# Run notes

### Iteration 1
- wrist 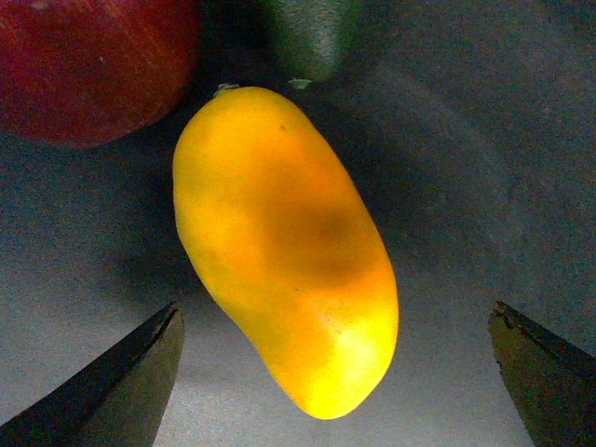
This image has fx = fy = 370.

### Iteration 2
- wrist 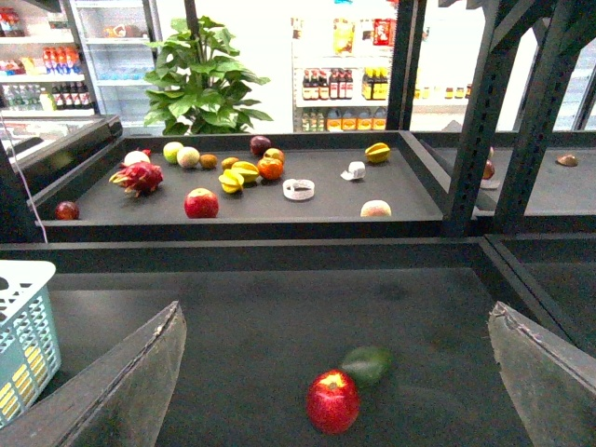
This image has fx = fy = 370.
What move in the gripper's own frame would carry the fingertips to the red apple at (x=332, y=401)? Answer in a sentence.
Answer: Go 3.7 centimeters to the right, 38.1 centimeters down and 23.7 centimeters forward.
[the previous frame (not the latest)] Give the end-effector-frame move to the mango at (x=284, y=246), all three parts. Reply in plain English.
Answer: 1.2 centimeters to the left, 1.4 centimeters up and 1.0 centimeters forward in the hand's frame.
